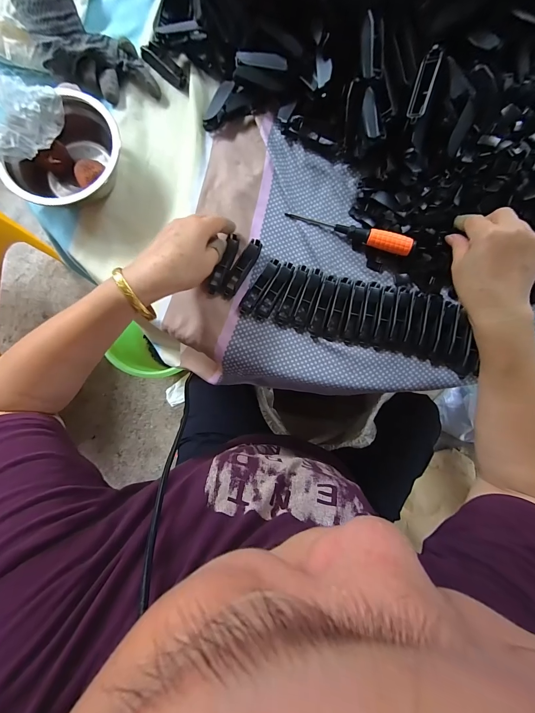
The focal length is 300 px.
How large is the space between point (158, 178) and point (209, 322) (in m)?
0.201

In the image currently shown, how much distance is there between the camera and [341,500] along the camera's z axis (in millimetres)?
299

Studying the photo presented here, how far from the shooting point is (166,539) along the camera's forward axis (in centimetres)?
22.6

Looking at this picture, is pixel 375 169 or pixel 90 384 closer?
pixel 375 169

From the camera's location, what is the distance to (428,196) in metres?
0.355

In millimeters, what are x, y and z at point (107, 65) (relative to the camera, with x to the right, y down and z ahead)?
(-200, -365, 379)

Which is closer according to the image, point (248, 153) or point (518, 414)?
point (518, 414)

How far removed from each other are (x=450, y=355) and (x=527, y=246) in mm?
131

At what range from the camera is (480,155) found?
0.335m

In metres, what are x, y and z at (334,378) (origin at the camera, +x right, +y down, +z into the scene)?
(0.080, 0.027, 0.365)

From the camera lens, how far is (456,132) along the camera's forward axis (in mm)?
341

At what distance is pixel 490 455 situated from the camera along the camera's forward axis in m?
0.326

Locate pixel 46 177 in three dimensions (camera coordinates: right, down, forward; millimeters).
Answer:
(-278, -225, 381)

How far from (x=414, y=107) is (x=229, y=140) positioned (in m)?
0.220

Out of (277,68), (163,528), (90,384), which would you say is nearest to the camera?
(163,528)

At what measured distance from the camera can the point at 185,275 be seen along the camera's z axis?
0.293m

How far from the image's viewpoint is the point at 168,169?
0.389 metres

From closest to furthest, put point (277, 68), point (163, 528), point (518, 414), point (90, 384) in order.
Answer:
point (163, 528), point (518, 414), point (277, 68), point (90, 384)

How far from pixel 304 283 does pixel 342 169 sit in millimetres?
166

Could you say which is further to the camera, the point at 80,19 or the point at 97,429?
the point at 97,429

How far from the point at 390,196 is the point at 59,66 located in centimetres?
43.4

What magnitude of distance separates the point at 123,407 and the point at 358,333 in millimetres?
1052

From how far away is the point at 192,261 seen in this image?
0.970 feet
